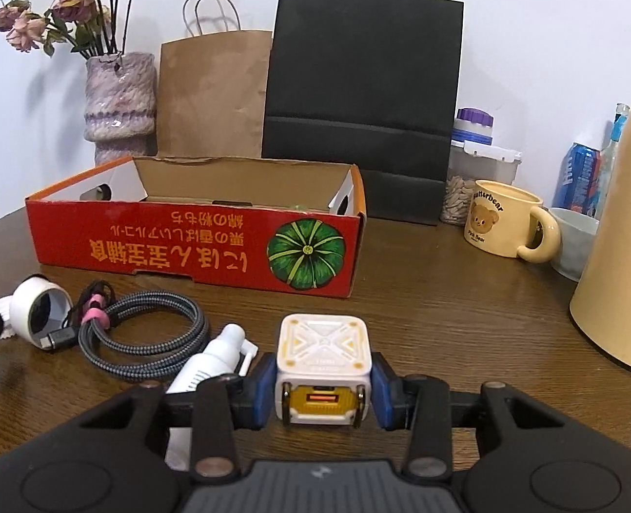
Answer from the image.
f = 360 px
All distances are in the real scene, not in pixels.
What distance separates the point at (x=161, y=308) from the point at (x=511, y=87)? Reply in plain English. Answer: The Euclidean distance from the point at (x=161, y=308) to the point at (x=511, y=87) measures 61.0cm.
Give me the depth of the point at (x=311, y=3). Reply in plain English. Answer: Along the camera's viewing axis, the point at (x=311, y=3) is 41.2cm out.
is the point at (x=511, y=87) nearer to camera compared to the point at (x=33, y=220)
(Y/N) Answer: N
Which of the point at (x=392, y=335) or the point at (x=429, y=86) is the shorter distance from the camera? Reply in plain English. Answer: Of the point at (x=392, y=335) and the point at (x=429, y=86), the lower depth value goes to the point at (x=392, y=335).
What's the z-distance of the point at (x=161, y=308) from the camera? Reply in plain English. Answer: In this image, the depth of the point at (x=161, y=308) is roughly 26.0cm.
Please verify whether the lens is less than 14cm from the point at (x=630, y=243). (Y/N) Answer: N
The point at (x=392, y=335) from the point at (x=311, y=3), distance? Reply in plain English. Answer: The Euclidean distance from the point at (x=392, y=335) to the point at (x=311, y=3) measures 44.2cm.
